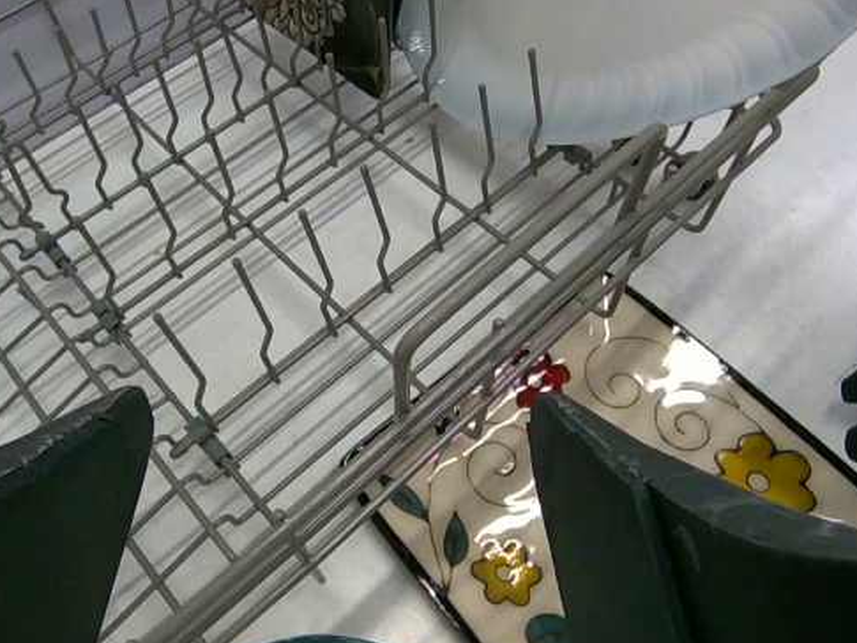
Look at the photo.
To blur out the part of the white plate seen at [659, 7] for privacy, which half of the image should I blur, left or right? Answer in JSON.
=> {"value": "right"}
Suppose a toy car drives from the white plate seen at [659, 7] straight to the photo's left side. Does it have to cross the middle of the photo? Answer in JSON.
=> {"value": "yes"}
